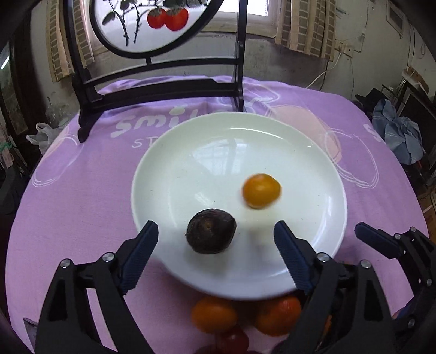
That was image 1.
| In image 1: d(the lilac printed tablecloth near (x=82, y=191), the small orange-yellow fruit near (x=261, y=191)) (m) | 0.252 |
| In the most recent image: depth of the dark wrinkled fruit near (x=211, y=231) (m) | 0.144 |
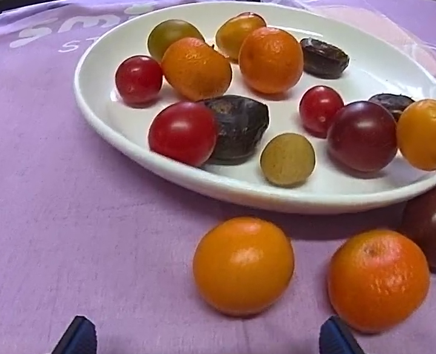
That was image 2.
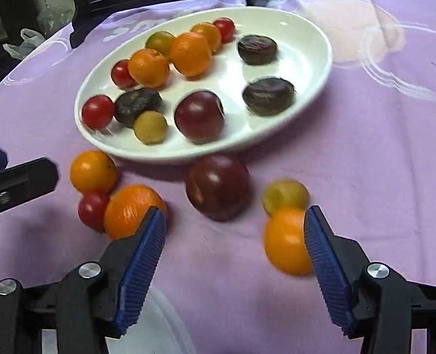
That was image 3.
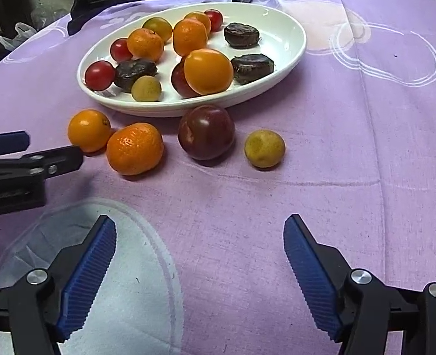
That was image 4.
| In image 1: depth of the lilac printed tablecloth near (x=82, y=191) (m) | 0.195 |
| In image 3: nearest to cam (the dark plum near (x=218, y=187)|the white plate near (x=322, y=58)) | dark plum |
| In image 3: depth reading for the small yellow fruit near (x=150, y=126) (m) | 0.234 |
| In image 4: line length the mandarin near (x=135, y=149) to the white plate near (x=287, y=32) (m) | 0.228 |
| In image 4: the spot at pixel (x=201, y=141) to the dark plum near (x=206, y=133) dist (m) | 0.007 |
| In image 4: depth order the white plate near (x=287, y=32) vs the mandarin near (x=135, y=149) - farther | white plate |
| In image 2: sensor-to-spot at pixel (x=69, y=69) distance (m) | 0.274 |
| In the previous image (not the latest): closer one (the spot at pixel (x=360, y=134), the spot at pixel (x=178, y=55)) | spot at pixel (x=360, y=134) |
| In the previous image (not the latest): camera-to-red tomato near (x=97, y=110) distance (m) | 0.240 |
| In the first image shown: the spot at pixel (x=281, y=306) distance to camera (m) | 0.096 |
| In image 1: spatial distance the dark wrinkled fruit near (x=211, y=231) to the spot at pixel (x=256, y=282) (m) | 0.064 |
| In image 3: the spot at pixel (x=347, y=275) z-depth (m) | 0.079 |
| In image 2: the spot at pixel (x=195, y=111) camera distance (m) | 0.164 |
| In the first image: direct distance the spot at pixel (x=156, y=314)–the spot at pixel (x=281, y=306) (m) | 0.117 |
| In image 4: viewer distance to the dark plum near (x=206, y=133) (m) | 0.195 |
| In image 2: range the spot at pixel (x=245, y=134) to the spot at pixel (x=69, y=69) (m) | 0.172 |
